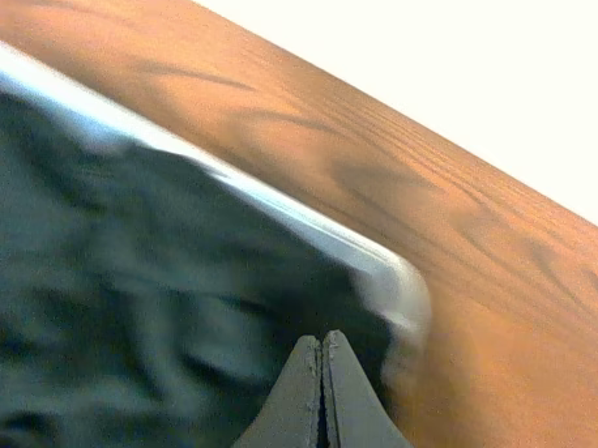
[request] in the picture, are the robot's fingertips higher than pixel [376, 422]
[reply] yes
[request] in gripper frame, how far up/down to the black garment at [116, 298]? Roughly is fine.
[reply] down 5cm
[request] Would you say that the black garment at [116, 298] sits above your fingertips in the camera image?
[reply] yes
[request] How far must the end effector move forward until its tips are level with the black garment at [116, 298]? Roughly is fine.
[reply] 10cm
